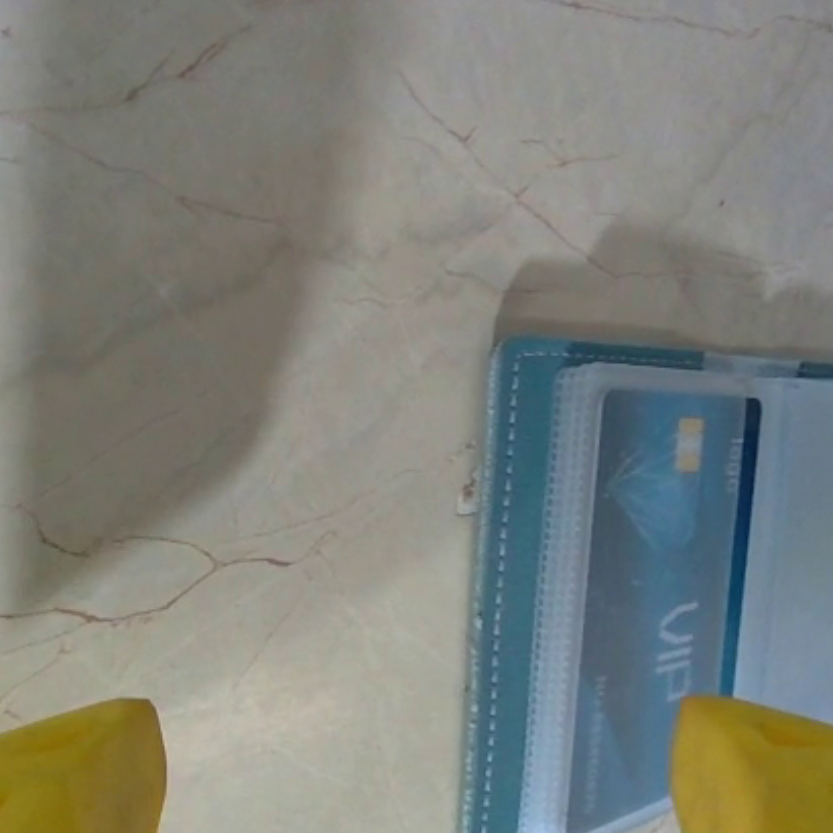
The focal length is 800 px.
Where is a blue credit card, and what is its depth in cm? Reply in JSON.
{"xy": [675, 452], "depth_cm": 15.9}
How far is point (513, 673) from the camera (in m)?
0.145
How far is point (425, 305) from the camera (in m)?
0.133
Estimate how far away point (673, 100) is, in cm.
16.7
